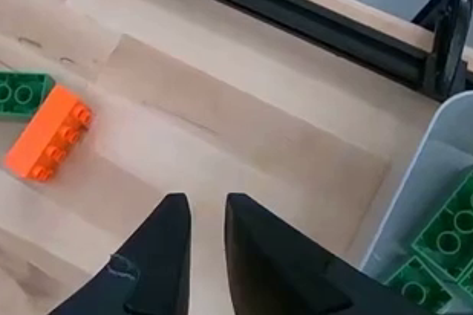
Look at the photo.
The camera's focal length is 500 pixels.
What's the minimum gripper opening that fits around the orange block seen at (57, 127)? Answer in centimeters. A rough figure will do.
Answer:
roughly 3 centimeters
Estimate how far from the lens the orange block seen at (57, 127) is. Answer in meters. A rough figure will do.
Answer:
roughly 0.33 meters
